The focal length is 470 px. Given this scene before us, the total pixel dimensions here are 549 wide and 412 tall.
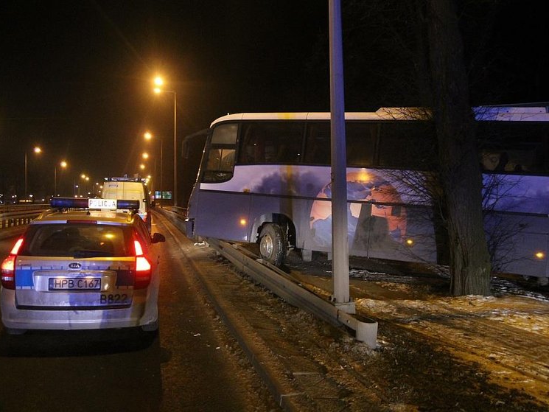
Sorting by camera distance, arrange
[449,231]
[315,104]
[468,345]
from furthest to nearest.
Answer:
[315,104] > [449,231] > [468,345]

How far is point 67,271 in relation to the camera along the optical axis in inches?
218

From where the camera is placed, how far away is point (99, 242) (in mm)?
6511

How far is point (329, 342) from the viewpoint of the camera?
6.05 meters

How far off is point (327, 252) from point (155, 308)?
657 cm

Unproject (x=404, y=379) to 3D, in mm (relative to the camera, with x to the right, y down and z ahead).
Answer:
(1342, 1782, 4844)

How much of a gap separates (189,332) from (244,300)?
77.6 inches

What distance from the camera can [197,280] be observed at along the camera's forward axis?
11.2 metres

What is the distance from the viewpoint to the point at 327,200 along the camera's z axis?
1133 cm

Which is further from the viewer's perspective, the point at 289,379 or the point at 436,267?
the point at 436,267

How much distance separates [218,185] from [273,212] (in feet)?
6.24

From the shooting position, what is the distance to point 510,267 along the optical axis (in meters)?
9.70

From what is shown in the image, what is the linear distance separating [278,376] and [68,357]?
2710mm

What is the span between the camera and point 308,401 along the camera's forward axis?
4.28m

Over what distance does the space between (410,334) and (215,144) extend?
839 cm

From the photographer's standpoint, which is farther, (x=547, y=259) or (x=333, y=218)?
(x=547, y=259)

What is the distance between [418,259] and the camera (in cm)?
1058

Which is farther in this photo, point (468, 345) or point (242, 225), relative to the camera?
point (242, 225)

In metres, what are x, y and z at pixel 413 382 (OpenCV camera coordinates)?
(1.40, 1.78, 4.74)

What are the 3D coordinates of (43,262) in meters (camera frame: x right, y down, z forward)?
(-2.73, 0.66, 5.52)

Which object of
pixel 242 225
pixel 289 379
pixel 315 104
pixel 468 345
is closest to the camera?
pixel 289 379

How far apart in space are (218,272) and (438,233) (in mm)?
5399

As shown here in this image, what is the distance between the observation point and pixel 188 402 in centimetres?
454
